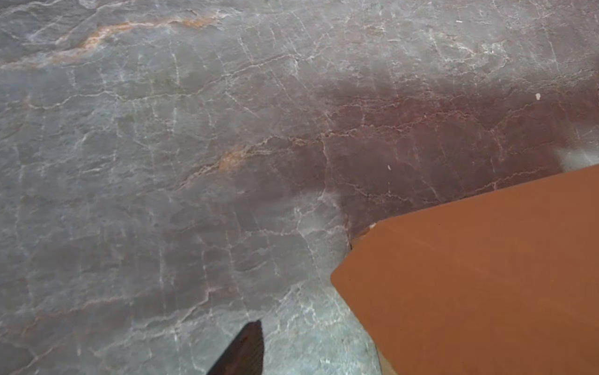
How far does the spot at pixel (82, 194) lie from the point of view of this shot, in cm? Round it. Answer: 20 cm
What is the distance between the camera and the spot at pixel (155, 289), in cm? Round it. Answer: 19 cm
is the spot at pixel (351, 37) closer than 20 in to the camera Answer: Yes
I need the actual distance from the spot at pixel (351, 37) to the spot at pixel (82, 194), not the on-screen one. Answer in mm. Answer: 203 mm
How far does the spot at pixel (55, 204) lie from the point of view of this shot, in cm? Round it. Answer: 20 cm
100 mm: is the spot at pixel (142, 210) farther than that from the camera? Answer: Yes
